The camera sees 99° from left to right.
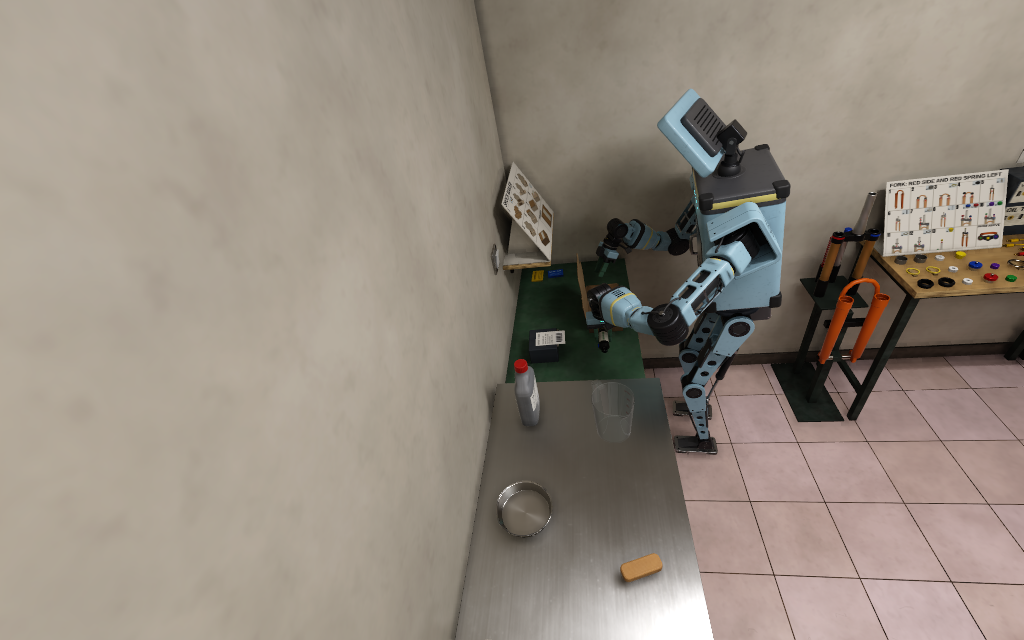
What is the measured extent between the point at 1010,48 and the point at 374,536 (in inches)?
96.90

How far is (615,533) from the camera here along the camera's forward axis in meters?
1.098

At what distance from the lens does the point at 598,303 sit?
1.490 m

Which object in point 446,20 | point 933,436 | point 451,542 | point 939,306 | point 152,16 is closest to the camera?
point 152,16

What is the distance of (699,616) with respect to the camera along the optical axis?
93.9 cm

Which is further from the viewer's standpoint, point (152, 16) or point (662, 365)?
point (662, 365)

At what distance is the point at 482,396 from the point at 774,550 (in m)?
1.443

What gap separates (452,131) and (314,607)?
111.0 centimetres

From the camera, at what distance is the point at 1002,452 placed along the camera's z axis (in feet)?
6.425

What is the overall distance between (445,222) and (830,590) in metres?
1.963

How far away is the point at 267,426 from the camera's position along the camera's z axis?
473 mm

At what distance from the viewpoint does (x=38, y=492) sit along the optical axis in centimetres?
27.8

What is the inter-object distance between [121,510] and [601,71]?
1858 millimetres

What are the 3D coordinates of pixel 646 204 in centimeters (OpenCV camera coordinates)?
(61.5, -52.8, 201.4)

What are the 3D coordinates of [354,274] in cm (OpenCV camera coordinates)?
(-23.8, -6.9, 66.6)

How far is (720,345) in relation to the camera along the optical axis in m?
1.730

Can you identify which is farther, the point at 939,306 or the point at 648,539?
the point at 939,306

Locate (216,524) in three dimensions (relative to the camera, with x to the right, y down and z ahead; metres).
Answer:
(-0.270, 0.187, 0.403)

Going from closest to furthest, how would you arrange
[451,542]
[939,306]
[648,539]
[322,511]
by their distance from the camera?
[322,511], [451,542], [648,539], [939,306]

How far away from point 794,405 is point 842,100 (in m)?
1.443

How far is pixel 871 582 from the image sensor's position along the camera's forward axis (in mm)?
1675

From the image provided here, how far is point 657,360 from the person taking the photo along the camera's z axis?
2.619 m

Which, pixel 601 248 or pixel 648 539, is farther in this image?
pixel 601 248
